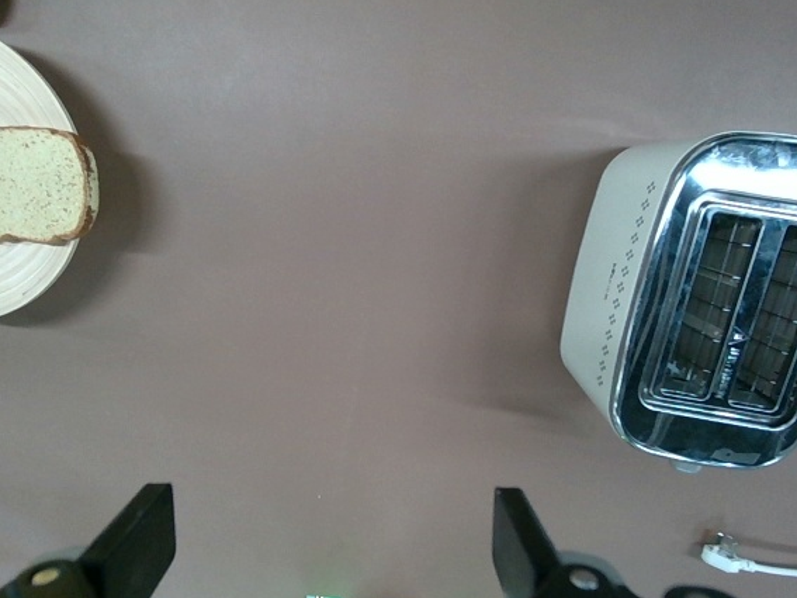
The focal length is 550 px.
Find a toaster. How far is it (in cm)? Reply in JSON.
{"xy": [623, 300], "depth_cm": 42.9}
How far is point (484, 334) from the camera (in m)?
0.596
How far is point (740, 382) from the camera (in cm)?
43.5
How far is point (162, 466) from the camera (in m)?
0.661
